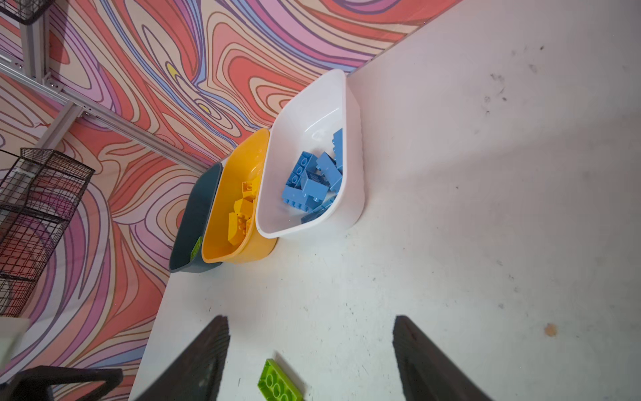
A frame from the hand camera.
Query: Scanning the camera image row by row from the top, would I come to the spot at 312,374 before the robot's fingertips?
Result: No.
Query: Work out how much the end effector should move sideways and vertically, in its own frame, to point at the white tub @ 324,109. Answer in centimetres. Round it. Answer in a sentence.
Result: The sideways and vertical offset from the gripper's axis to the white tub @ 324,109 is 3 centimetres right and 4 centimetres up.
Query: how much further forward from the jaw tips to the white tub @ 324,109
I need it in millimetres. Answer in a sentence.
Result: In the gripper's forward direction, the gap from the tips to the white tub @ 324,109 measures 368 millimetres.
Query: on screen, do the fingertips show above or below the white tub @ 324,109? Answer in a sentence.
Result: In the shot, the fingertips are below the white tub @ 324,109.
